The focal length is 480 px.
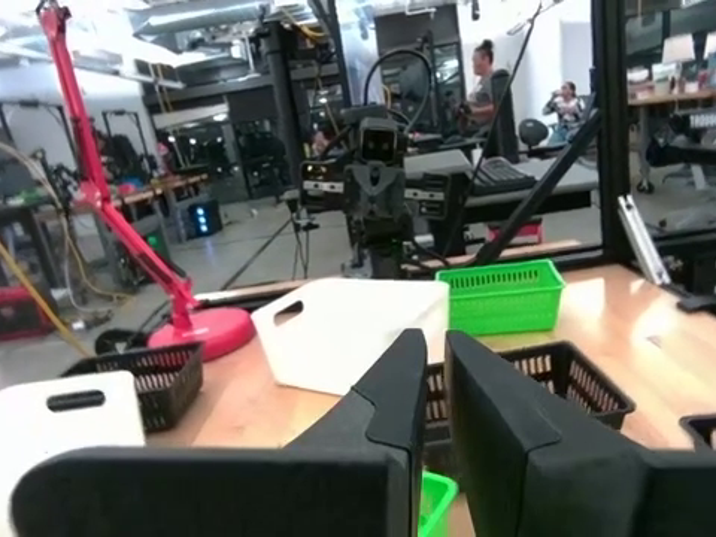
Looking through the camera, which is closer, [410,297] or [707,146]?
[410,297]

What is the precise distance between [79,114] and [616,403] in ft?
2.388

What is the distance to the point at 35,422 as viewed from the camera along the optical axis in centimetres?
45.7

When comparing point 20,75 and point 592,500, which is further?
point 20,75

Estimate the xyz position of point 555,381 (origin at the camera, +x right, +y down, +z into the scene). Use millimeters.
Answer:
(175, 99, 415)

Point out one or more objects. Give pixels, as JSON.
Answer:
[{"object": "person", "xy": [484, 90]}]

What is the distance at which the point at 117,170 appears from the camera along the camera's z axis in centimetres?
452.1

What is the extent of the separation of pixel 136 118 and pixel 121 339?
4.582 meters

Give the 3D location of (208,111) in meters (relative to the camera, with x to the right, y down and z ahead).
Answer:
(-1.460, -1.543, 4.827)

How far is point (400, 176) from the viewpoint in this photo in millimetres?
586

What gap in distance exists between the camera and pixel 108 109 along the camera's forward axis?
4509 mm

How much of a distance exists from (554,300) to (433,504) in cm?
34.7

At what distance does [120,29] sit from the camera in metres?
4.453

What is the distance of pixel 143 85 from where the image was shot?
4694 millimetres

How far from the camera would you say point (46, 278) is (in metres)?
3.782

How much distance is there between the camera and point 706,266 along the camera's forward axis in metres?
0.739

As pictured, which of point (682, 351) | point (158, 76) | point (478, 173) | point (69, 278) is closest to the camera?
point (682, 351)

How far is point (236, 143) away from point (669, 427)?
4.989m
